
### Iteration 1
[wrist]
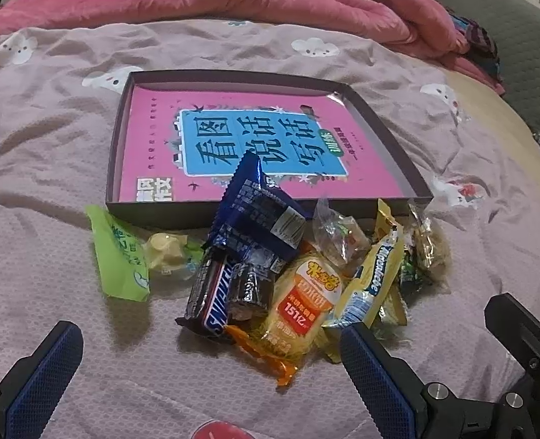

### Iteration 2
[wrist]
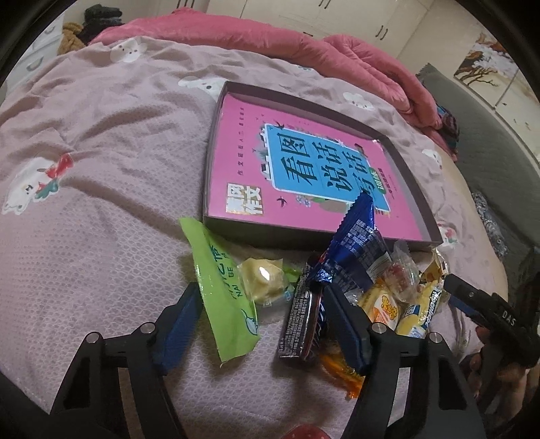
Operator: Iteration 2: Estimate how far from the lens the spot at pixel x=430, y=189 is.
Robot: about 33.6 centimetres

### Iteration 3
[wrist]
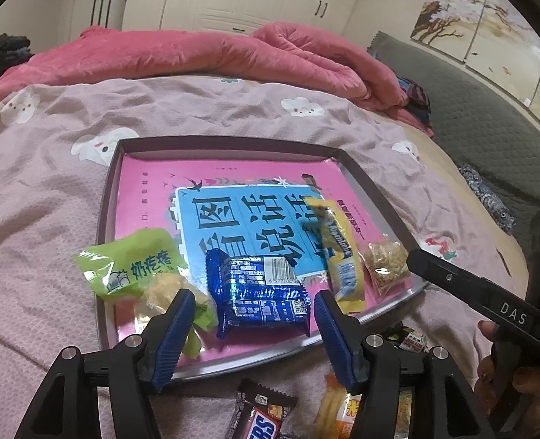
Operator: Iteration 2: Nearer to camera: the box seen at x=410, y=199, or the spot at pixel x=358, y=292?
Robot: the spot at pixel x=358, y=292
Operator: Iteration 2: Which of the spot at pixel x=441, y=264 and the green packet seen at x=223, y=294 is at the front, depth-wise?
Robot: the green packet seen at x=223, y=294

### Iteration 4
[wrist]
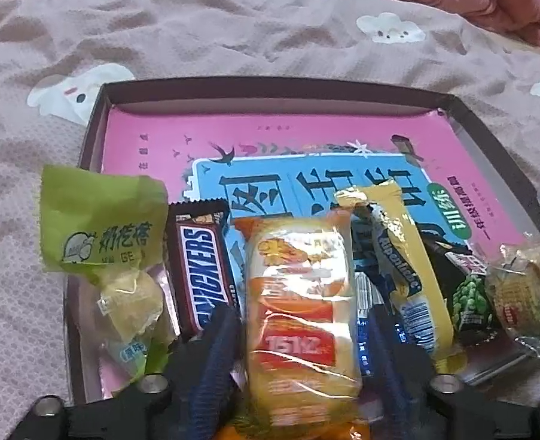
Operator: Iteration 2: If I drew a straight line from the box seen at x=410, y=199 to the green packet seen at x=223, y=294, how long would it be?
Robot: about 31.9 centimetres
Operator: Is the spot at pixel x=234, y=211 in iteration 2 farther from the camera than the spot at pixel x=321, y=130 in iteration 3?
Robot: no
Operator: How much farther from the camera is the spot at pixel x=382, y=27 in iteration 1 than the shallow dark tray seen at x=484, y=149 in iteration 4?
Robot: 51.6 centimetres
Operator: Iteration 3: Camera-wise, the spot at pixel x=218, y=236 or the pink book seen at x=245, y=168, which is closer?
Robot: the spot at pixel x=218, y=236
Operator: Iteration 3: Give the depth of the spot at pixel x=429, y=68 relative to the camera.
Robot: about 114.7 centimetres
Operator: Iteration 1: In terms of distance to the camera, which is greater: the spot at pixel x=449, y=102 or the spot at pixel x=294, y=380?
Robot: the spot at pixel x=449, y=102
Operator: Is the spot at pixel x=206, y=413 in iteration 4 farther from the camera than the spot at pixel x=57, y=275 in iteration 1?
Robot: no
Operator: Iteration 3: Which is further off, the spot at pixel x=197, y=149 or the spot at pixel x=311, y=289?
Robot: the spot at pixel x=197, y=149
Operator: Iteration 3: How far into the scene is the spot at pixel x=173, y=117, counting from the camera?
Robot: about 30.6 centimetres
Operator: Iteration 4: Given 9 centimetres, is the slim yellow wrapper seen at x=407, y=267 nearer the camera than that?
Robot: no
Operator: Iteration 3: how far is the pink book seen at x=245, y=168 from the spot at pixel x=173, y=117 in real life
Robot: about 14.6 centimetres
